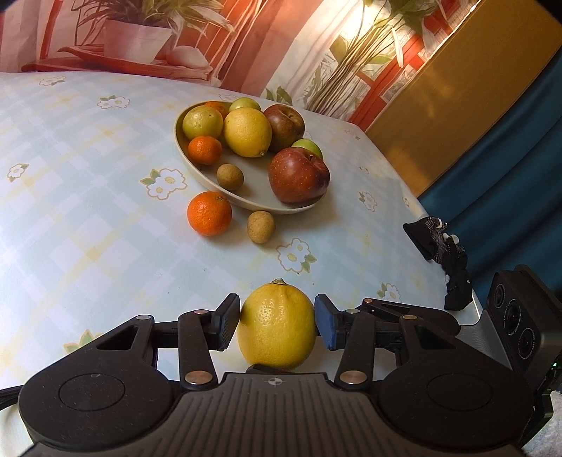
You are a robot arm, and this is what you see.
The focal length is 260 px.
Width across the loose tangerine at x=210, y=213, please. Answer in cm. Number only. 4
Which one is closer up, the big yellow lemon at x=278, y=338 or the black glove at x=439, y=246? big yellow lemon
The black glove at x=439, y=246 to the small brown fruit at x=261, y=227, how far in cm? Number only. 36
